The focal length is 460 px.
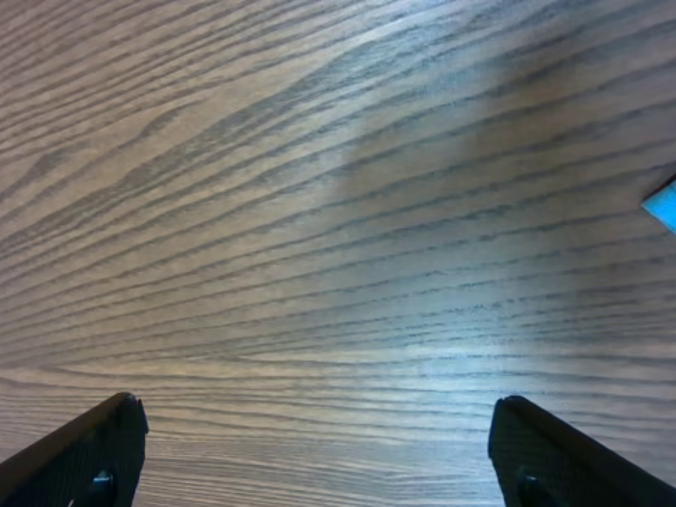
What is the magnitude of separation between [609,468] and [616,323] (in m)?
0.119

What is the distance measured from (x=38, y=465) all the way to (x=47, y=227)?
207 millimetres

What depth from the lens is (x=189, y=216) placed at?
0.660 ft

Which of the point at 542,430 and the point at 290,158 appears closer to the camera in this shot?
the point at 542,430

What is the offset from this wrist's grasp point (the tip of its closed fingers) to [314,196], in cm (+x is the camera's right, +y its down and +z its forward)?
(-0.5, -5.7, 8.5)

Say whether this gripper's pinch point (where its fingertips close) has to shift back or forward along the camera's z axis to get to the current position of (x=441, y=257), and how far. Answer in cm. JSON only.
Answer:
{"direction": "forward", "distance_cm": 8.0}

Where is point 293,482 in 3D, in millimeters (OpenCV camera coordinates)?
(-25, 128, 254)

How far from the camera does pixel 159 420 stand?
0.268 m

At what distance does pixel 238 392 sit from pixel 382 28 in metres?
0.184

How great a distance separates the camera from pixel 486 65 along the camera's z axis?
0.145m

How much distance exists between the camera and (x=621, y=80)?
137 millimetres

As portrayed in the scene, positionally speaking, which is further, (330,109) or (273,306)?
(273,306)

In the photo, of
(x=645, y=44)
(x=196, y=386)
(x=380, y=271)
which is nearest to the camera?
(x=645, y=44)

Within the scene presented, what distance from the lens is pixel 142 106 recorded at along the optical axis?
7.30 inches

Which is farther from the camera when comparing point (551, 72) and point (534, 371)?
point (534, 371)

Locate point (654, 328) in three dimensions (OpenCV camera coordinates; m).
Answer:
(0.110, 0.026, 0.163)

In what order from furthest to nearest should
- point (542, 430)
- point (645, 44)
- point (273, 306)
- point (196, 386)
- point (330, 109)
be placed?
point (196, 386) → point (273, 306) → point (330, 109) → point (645, 44) → point (542, 430)

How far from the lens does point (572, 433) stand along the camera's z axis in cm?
7.6

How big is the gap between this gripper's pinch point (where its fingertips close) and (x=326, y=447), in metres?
0.155

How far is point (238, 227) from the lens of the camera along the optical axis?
0.644 ft

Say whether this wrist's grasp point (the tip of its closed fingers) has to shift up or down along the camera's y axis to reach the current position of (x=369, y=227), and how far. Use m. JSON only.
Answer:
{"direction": "up", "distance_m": 0.045}

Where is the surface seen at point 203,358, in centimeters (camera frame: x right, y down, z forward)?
(-7.0, 5.5, 23.6)

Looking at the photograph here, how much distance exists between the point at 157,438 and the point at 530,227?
0.804 ft

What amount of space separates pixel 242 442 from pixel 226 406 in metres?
0.026

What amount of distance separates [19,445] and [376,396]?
298mm

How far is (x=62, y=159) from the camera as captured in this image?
21.0cm

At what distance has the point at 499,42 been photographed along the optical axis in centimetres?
14.1
